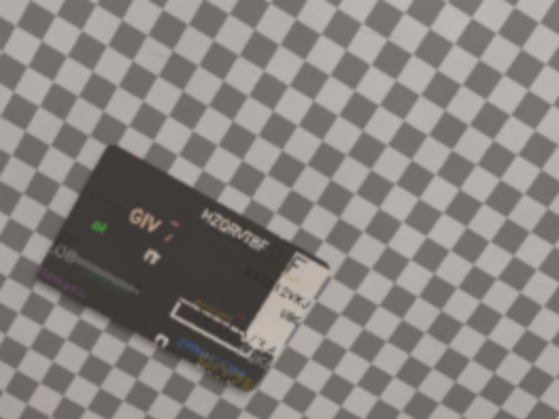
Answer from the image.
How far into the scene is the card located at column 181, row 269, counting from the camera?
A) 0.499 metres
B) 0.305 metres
B

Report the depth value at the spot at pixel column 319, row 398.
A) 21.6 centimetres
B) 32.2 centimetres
B

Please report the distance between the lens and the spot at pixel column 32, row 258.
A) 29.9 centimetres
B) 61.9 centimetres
A

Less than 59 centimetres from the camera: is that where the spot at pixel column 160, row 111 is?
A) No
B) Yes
B

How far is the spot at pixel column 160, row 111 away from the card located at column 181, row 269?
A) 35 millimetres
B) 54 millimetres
B

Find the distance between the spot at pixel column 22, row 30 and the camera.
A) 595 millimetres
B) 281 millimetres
B

